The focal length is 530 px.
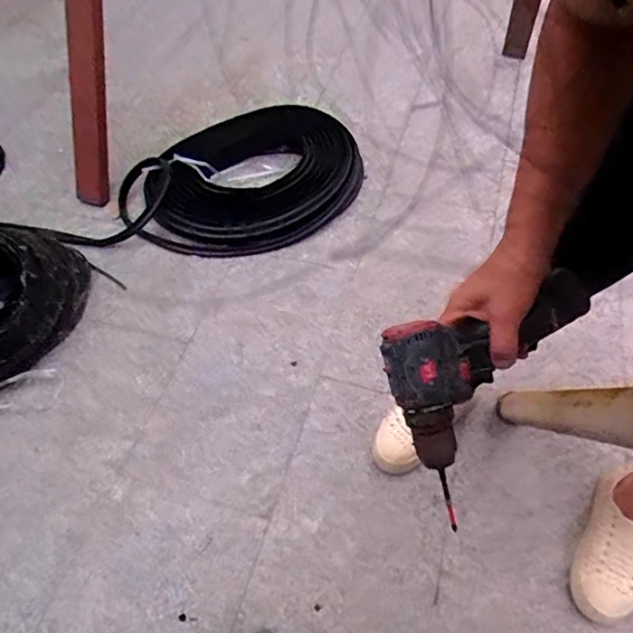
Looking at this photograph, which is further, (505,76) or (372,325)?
(505,76)

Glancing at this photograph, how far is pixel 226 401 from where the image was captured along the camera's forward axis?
1107 mm

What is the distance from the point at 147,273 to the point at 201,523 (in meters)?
0.623

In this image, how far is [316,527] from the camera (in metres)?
0.907

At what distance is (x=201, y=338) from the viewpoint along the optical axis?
3.794ft

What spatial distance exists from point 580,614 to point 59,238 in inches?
53.19

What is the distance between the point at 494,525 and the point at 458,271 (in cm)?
59.3

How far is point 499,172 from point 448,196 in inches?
9.24

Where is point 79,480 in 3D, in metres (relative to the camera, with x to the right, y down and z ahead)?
(-0.435, 0.301, 0.970)

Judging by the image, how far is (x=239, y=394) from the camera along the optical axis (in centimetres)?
112.7

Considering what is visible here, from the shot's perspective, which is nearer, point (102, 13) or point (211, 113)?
point (102, 13)

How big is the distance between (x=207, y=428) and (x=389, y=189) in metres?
0.821

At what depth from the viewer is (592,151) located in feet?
1.530

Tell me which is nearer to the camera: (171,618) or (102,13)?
(171,618)

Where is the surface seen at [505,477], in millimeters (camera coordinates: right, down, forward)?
(338, 290, 950)

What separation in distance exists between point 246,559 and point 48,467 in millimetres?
422

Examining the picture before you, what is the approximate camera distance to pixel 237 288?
1.231m

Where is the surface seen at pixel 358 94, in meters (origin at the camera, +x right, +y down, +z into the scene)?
(0.138, -0.730, 1.740)

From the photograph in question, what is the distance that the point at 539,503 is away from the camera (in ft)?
3.047

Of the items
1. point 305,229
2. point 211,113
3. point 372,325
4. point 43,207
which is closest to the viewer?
point 372,325

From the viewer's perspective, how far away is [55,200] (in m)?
1.503

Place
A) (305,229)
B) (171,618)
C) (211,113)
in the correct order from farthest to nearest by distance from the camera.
(211,113) > (305,229) > (171,618)

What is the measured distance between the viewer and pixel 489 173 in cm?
152.7
